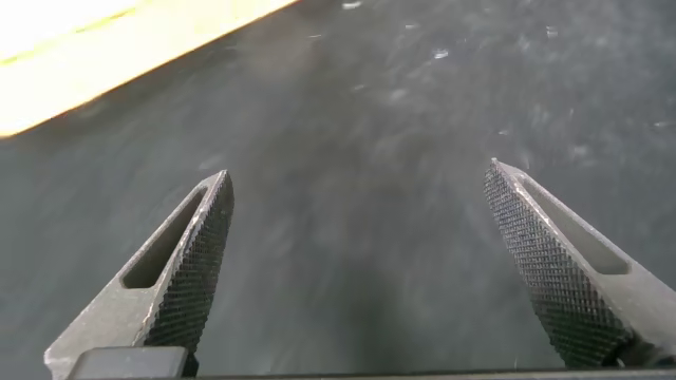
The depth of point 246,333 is 0.234 meters.
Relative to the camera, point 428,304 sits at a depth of 0.239 meters.
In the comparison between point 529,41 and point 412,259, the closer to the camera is point 412,259.
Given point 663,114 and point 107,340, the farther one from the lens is point 663,114.
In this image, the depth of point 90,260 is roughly 0.247 meters.
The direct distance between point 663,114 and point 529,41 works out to 0.124 meters.
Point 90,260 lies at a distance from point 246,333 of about 0.128 meters.
